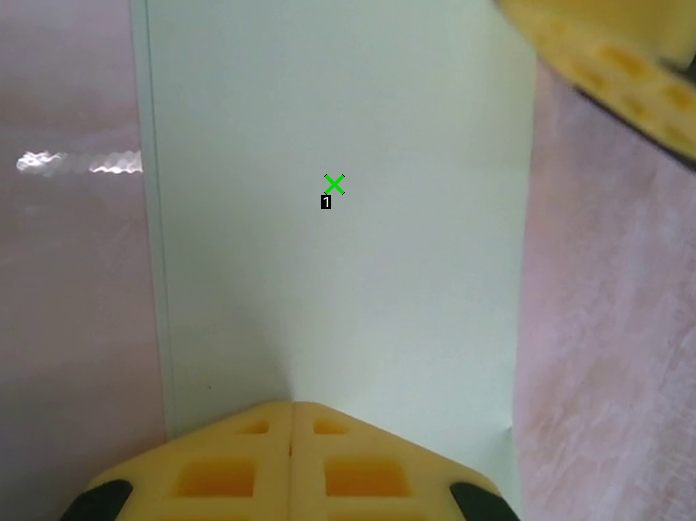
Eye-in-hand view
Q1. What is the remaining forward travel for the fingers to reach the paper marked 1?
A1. approximately 0.010 m

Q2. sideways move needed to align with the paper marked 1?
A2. right 0.007 m

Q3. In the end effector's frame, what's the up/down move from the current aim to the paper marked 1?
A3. up 0.043 m

